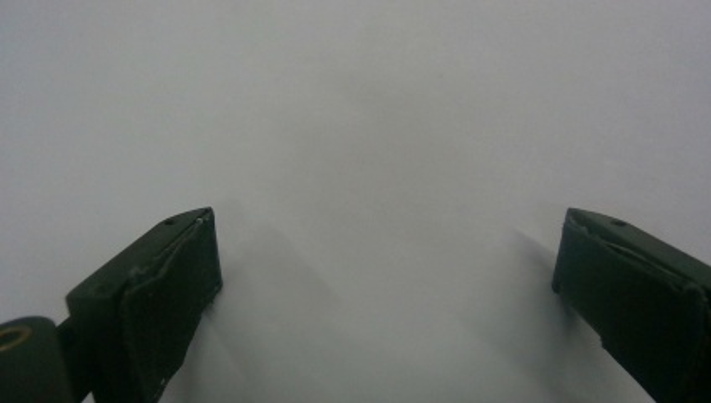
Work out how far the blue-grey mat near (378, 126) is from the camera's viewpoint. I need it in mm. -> 125 mm
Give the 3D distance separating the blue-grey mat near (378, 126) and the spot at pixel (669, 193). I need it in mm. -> 94 mm
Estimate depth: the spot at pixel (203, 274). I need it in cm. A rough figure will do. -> 8 cm
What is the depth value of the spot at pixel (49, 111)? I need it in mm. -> 127 mm
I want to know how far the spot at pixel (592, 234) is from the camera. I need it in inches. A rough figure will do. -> 3 in
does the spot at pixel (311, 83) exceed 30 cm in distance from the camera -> no
